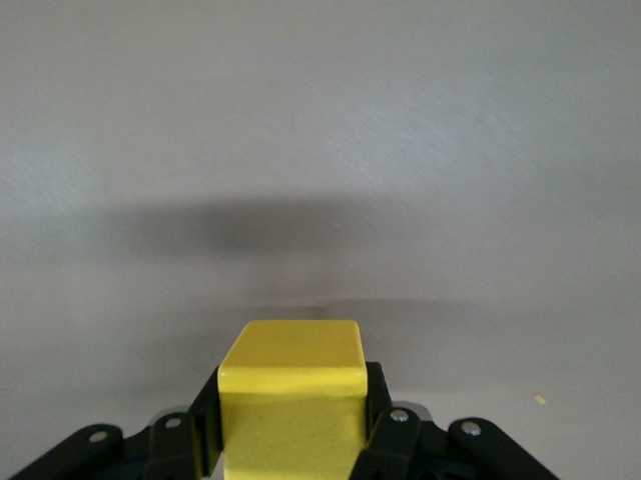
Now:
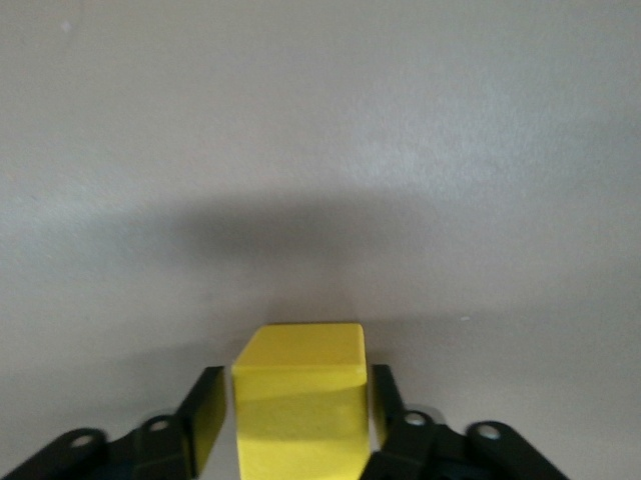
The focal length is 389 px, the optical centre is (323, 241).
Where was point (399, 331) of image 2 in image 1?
[276, 236]
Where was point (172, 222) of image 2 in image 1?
[64, 114]
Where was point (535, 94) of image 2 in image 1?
[414, 17]
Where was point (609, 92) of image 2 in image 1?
[480, 22]
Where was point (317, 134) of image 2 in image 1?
[209, 37]
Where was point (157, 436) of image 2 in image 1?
on the gripper
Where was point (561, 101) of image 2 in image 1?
[437, 26]
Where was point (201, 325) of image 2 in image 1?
[89, 219]
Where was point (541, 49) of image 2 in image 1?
out of view
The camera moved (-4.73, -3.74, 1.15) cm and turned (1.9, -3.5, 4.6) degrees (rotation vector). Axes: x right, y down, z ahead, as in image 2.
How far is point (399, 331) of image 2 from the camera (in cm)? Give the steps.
Match in image 1: (276, 236)
Lens distortion: small
Without the rotation = (276, 236) rotated by (-1.9, 3.5, -4.6) degrees = (300, 252)
Parallax in x = 300 − 399 = -99 px
Pixels from centre = 300 − 323 = -23 px
Depth = (focal length × move right − pixels from centre × move ahead) / parallax = (389 × (-4.73) − (-23) × 1.15) / (-99) = (-1839.97 − (-26.45)) / (-99) = -1813.52 / (-99) = 18.3 cm
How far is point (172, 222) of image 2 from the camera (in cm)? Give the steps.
Match in image 1: (64, 114)
Lens distortion: small
Without the rotation = (64, 114) rotated by (-1.9, 3.5, -4.6) degrees = (91, 152)
Parallax in x = 91 − 172 = -81 px
Pixels from centre = 91 − 323 = -232 px
Depth = (focal length × move right − pixels from centre × move ahead) / parallax = (389 × (-4.73) − (-232) × 1.15) / (-81) = (-1839.97 − (-266.8)) / (-81) = -1573.17 / (-81) = 19.4 cm
